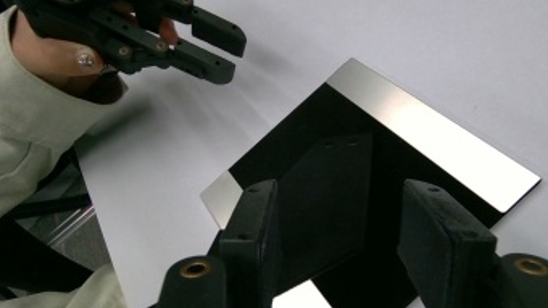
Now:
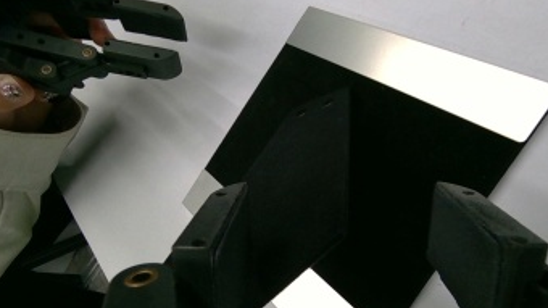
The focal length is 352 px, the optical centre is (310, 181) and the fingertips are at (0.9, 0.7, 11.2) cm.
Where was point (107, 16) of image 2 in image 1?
[180, 20]
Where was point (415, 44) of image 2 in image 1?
[433, 113]
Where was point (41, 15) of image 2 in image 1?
[124, 3]
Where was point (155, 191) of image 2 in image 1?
[174, 177]
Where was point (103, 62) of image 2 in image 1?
[170, 56]
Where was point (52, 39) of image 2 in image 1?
[134, 28]
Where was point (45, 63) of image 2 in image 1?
[124, 46]
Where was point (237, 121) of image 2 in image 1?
[267, 136]
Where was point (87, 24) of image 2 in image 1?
[160, 21]
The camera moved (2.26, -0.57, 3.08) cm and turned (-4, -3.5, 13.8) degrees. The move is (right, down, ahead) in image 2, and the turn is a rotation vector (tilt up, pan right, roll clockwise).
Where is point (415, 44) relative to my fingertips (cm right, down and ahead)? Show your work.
Match in image 1: (433, 113)
Lens distortion: small
Corrected for the turn = (433, 113) rotated by (4, 3.5, -13.8) degrees = (436, 54)
Disparity in x = 436 - 415 = 21 px
Pixels from centre = 436 - 310 = 126 px
Depth = (focal length * move right - pixels from centre * move ahead) / disparity = (352 * 2.26 - 126 * 3.08) / 21 = (795.52 - 388.08) / 21 = 407.44 / 21 = 19.4 cm
Right of the camera = (x - centre x) * depth / focal length = (415 - 310) * 19.4 / 352 = 5.8 cm
Down from the camera = (y - centre y) * depth / focal length = (44 - 181) * 19.4 / 352 = -7.6 cm
From the fingertips = (right, down, depth) - fingertips = (5.8, -7.6, 19.4) - (0.9, 0.7, 11.2) = (4.9, -8.3, 8.2) cm
Between the fingers? no
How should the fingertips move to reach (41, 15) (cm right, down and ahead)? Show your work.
Match in image 1: (124, 3)
Lens distortion: small
Corrected for the turn = (124, 3) rotated by (4, 3.5, -13.8) degrees = (105, 26)
Disparity in x = 105 - 41 = 64 px
Pixels from centre = 105 - 310 = -205 px
Depth = (focal length * move right - pixels from centre * move ahead) / disparity = (352 * 2.26 - (-205) * 3.08) / 64 = (795.52 - (-631.4)) / 64 = 1426.92 / 64 = 22.3 cm
Right of the camera ≈ -17.3 cm
Down from the camera ≈ -10.7 cm
From the fingertips = (right, down, depth) - fingertips = (-17.3, -10.7, 22.3) - (0.9, 0.7, 11.2) = (-18.2, -11.4, 11.1) cm
Between the fingers? no
